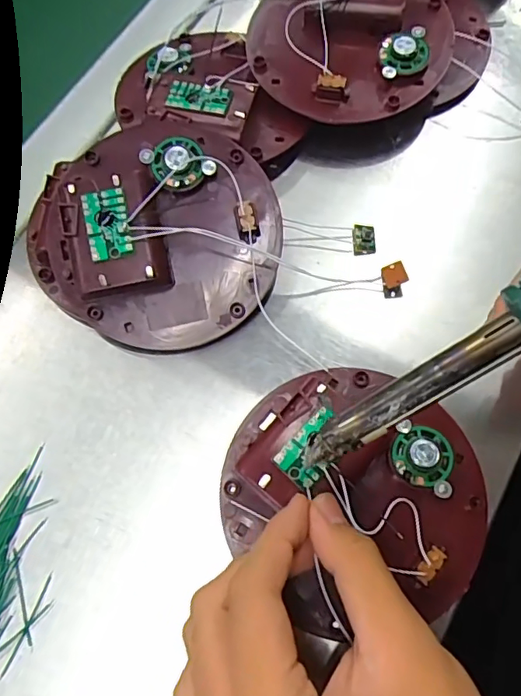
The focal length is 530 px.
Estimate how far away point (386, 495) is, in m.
0.230
